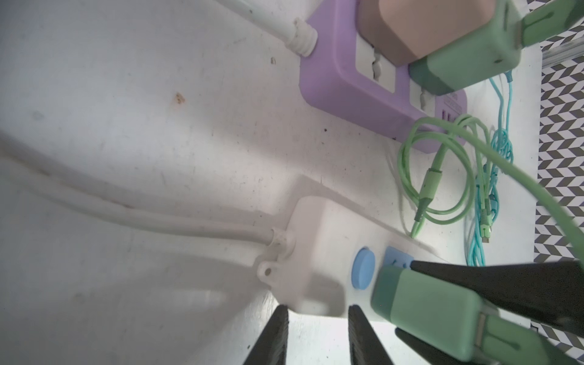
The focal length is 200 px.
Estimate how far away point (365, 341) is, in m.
0.070
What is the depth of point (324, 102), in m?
0.120
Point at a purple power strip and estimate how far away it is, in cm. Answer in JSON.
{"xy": [337, 90], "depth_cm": 11.0}
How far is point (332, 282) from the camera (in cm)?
9.4
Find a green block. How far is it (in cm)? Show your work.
Pixel: (430, 307)
Opposite edges: (418, 337), (438, 279)
Size in pixels = √((438 − 418)² + (337 − 279)²) = 61 px
Real size ≈ 2.7 cm
Depth = focal length × real size ÷ size in pixels = 200 × 2.7 ÷ 61 = 8.9 cm
